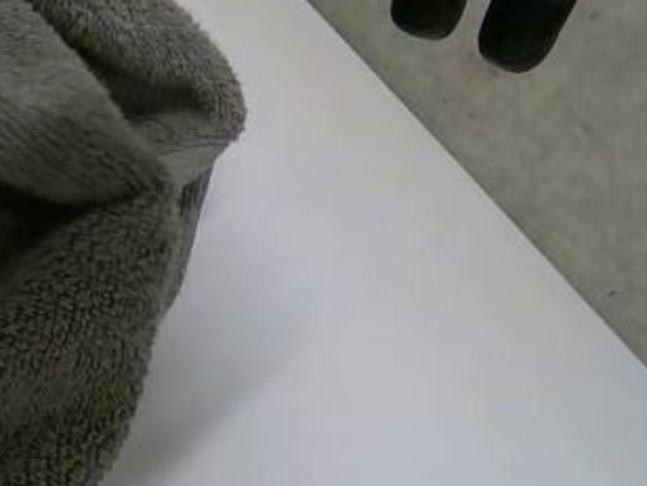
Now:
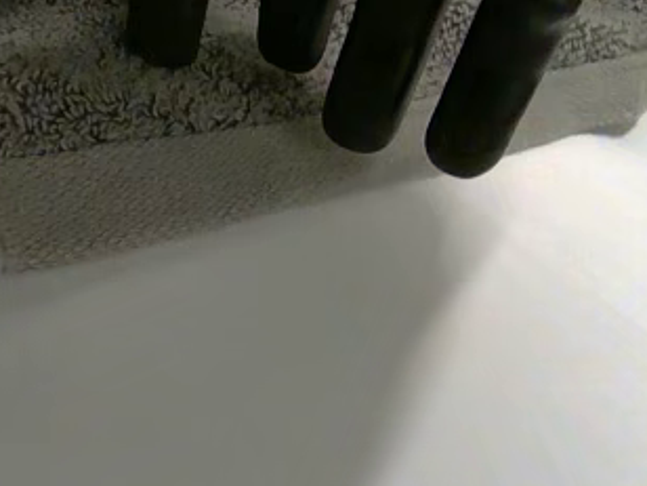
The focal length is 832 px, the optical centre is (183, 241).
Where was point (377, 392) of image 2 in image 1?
out of view
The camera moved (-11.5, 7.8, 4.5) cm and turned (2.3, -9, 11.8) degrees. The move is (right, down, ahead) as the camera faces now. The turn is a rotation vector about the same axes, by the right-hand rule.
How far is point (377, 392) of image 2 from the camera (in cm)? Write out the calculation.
Same point in image 1: out of view, so can't triangulate
Depth by eye ≈ 12.5 cm
